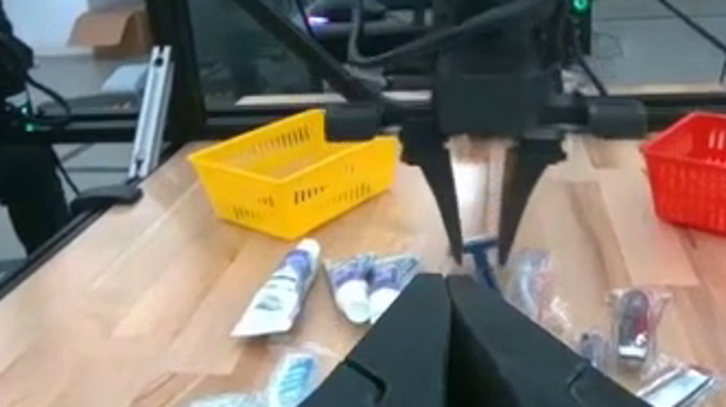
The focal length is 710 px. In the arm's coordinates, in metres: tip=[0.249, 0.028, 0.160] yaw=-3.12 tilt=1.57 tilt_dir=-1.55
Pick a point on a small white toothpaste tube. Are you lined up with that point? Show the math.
Small white toothpaste tube: pixel (270, 318)
Where the gripper would land if lowered vertically: below the picture
Error right in the picture ≈ -0.091 m
Error up in the picture ≈ 0.266 m
Picture right, in the arm's axes = (cos(yaw), sin(yaw)) = (cos(-3.12), sin(-3.12)) = (-1.000, -0.022)
Picture up, in the arm's axes = (-sin(yaw), cos(yaw)) = (0.022, -1.000)
Move = error right × picture right + error up × picture up = -0.091 × (-1.000, -0.022) + 0.266 × (0.022, -1.000) = (0.097, -0.264) m
Goal = tip + move = (0.249, 0.028) + (0.097, -0.264) = (0.346, -0.236) m
Length of the move = √(0.097² + (-0.264)²) = 0.281 m
Lined up (within 0.02 m)? 0.281 ≥ 0.02, so no
